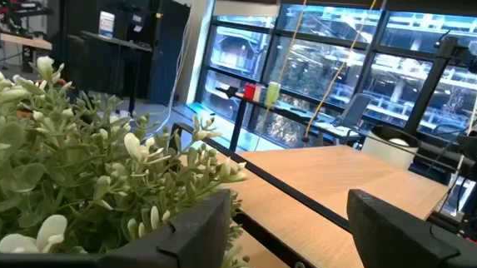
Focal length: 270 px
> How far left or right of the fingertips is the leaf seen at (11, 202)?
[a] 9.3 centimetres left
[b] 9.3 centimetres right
[a]
